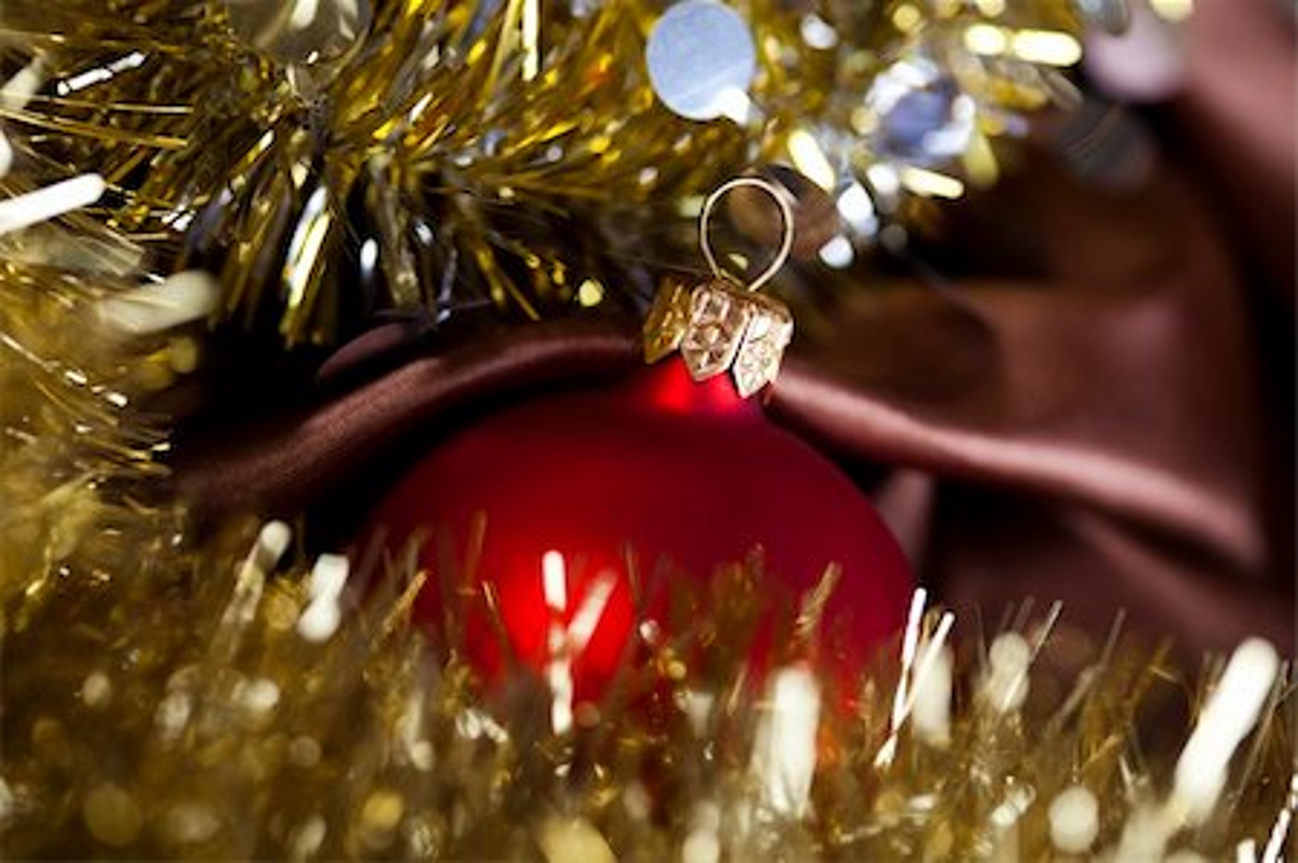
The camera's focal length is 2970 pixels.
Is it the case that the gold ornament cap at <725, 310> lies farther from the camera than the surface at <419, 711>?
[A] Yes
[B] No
[A]

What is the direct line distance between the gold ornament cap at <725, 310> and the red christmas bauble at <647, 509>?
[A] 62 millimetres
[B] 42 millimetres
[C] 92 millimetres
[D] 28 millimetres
[D]

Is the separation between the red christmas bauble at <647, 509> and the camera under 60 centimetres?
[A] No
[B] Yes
[B]

